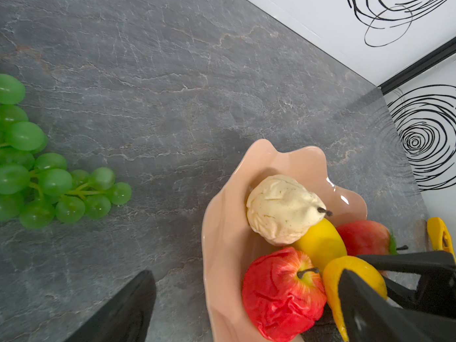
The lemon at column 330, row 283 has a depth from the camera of 197 millimeters.
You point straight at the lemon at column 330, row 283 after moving 75 millimeters to the right and 96 millimeters down.
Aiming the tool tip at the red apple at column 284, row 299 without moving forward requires 31 millimeters to the right and 94 millimeters down.
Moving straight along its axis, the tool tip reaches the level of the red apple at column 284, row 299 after 51 millimeters.
